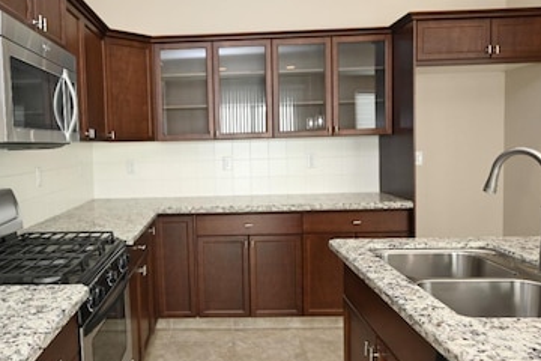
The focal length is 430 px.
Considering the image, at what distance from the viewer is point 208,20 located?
352 centimetres

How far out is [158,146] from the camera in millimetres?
3584

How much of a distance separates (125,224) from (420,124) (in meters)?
2.57

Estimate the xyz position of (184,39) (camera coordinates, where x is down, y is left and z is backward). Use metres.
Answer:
(-1.09, 0.68, -3.25)

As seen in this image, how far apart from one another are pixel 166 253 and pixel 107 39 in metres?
1.62

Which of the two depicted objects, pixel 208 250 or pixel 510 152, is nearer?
pixel 510 152

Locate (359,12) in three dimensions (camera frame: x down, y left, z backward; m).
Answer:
(-1.37, -0.69, -3.69)

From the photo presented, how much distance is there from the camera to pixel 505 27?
10.7 feet

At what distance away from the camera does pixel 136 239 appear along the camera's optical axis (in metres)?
2.19

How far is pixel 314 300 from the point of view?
330cm

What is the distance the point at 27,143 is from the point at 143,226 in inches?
43.0

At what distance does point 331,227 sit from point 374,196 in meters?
0.54

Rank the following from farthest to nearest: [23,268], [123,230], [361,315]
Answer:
[123,230] → [361,315] → [23,268]

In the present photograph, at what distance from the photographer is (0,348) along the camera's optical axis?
0.86 meters

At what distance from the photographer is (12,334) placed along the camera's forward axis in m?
0.93

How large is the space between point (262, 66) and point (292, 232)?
130 centimetres

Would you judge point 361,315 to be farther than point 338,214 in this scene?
No

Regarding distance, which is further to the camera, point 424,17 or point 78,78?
point 424,17

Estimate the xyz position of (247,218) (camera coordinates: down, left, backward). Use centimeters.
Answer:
(28, 19, -318)

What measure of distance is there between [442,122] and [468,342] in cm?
307

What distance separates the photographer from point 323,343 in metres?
3.04

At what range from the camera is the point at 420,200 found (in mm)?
3851

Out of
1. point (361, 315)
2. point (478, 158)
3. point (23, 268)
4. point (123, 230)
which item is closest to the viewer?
point (23, 268)
